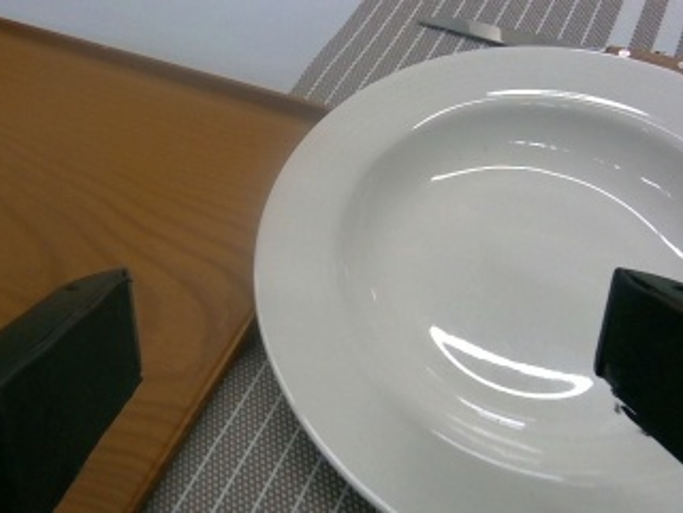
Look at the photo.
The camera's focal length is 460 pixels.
Can the camera see the empty wooden tray right now?

Yep.

For this image, determine the depth of point x=509, y=437. (in m) No need to be exact.

About 0.16 meters.

How far off is point x=477, y=84 from the white deep plate at x=532, y=278? (in m) No need to be exact. If something is missing from the image, reply "unknown".

About 0.09 meters.

Point to the striped placemat. If something is missing from the image, reply "unknown".

x=246, y=458

